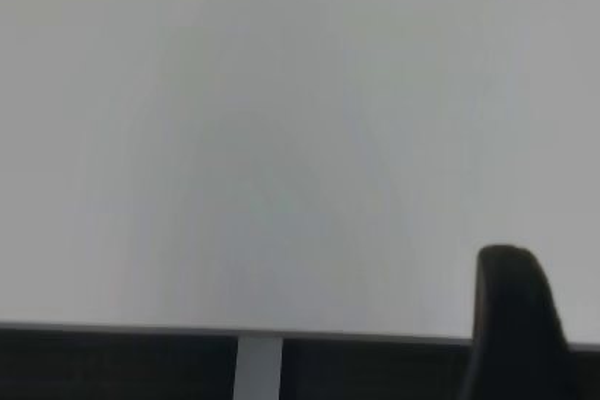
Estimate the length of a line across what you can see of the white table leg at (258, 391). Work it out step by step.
Actual size ≈ 6.3 cm
Opposite edges: (234, 390), (277, 392)
Size in pixels = √((277 - 234)² + (392 - 390)²) = 43 px
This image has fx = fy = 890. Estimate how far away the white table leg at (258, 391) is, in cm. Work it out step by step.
Depth = focal length · actual size / size in pixels = 890 · 6.3 / 43 = 130.4 cm
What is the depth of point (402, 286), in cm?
49.1
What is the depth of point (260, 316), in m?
0.485
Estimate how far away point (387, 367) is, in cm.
130.7
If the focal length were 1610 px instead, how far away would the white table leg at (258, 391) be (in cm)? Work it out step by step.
Depth = focal length · actual size / size in pixels = 1610 · 6.3 / 43 = 235.9 cm
